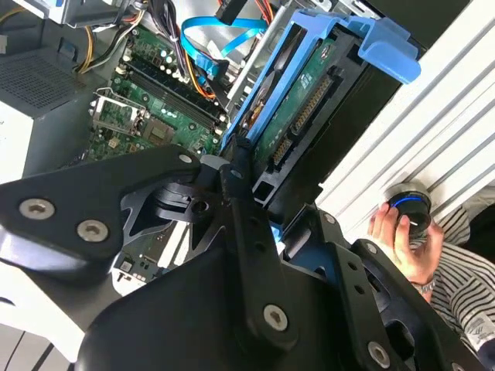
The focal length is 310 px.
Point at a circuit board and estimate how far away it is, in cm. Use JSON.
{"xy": [310, 86], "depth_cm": 11.9}
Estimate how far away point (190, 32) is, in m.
0.389
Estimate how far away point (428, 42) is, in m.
0.213
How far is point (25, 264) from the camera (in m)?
0.062
